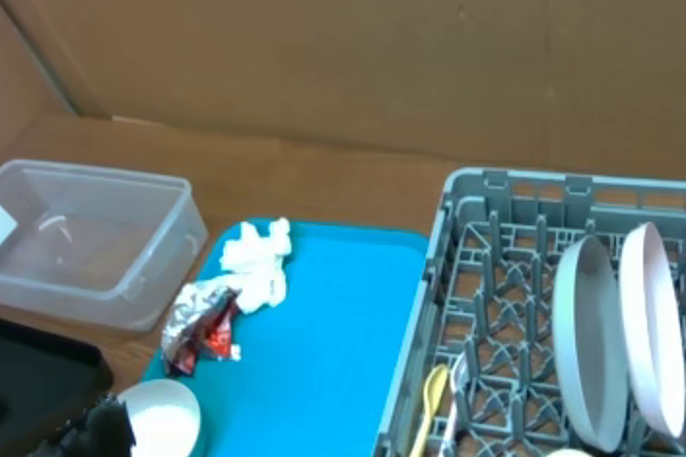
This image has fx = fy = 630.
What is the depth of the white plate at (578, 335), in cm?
51.0
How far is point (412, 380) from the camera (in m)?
0.611
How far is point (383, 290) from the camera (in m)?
0.764
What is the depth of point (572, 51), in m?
0.725
